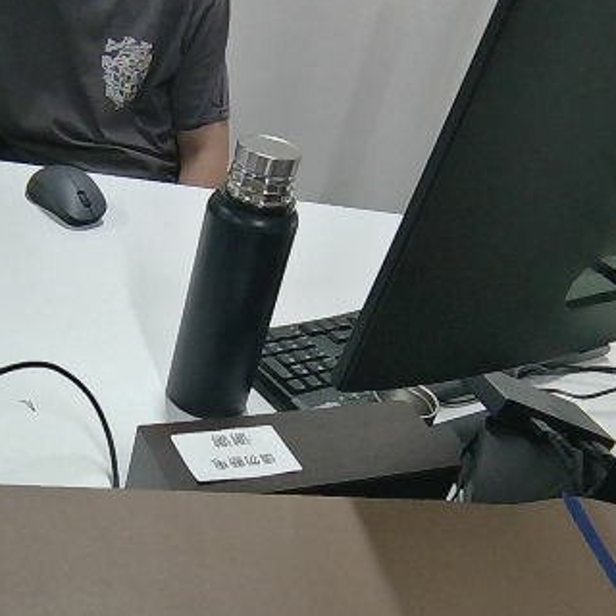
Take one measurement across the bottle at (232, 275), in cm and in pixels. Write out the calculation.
Physical size ≈ 6.8 cm
Opposite edges: (192, 265), (278, 287)
Apparent size = sqrt((278 - 192)^2 + (287 - 265)^2) = 89 px
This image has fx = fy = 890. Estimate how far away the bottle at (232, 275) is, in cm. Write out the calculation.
Distance from the camera = focal length * physical size / apparent size = 890 * 6.8 / 89 = 68.0 cm
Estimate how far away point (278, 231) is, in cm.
64.9
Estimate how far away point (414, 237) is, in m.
0.494
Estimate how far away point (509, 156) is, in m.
0.485
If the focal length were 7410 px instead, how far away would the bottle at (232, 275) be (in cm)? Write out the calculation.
Distance from the camera = focal length * physical size / apparent size = 7410 * 6.8 / 89 = 566.2 cm
